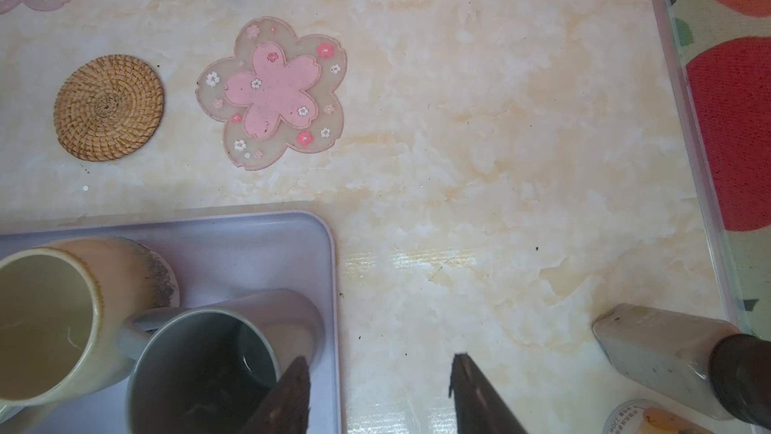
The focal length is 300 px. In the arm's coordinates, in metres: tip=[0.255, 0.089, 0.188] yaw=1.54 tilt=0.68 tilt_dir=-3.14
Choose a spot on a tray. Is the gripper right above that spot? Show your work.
Tray: pixel (231, 255)
Where the gripper would land: (384, 306)
Gap right in the picture ≈ -0.139 m
Gap up in the picture ≈ 0.044 m
Picture right, in the arm's axes = (cos(yaw), sin(yaw)) = (cos(1.54), sin(1.54)) = (0.031, 1.000)
Picture up, in the arm's axes = (-sin(yaw), cos(yaw)) = (-1.000, 0.031)
Move = gap right * picture right + gap up * picture up = -0.139 * (0.031, 1.000) + 0.044 * (-1.000, 0.031) = (-0.048, -0.138) m
Target = tip + move = (0.255, 0.089) + (-0.048, -0.138) = (0.207, -0.049) m
Distance to move = sqrt((-0.048)^2 + (-0.138)^2) = 0.146 m
Lined up (within 0.02 m)? 0.146 >= 0.02, so no
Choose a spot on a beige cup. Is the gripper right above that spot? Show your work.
Beige cup: pixel (50, 303)
Where the gripper would land: (384, 306)
Gap right in the picture ≈ -0.241 m
Gap up in the picture ≈ 0.010 m
Picture right, in the arm's axes = (cos(yaw), sin(yaw)) = (cos(1.54), sin(1.54)) = (0.031, 1.000)
Picture up, in the arm's axes = (-sin(yaw), cos(yaw)) = (-1.000, 0.031)
Move = gap right * picture right + gap up * picture up = -0.241 * (0.031, 1.000) + 0.010 * (-1.000, 0.031) = (-0.017, -0.241) m
Target = tip + move = (0.255, 0.089) + (-0.017, -0.241) = (0.238, -0.152) m
Distance to move = sqrt((-0.017)^2 + (-0.241)^2) = 0.242 m
Lined up (within 0.02 m)? 0.242 >= 0.02, so no
